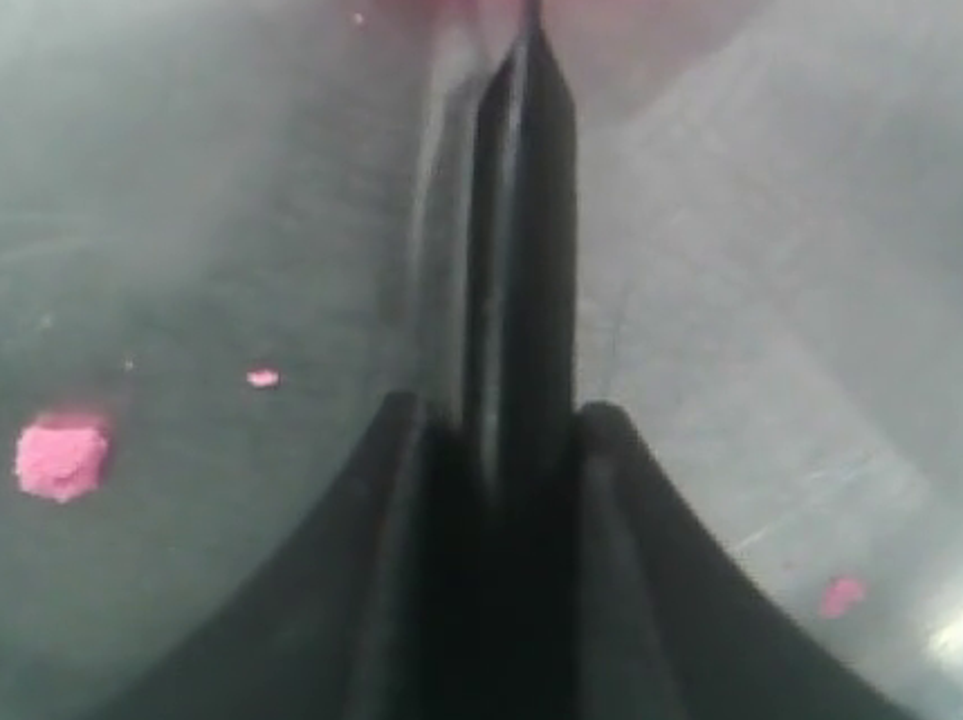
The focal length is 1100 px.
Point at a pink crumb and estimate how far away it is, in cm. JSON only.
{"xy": [61, 456], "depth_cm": 12.8}
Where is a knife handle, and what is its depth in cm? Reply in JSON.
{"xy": [519, 256], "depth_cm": 10.8}
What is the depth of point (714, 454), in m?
0.140
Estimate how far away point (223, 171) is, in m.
0.126
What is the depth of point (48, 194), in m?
0.124
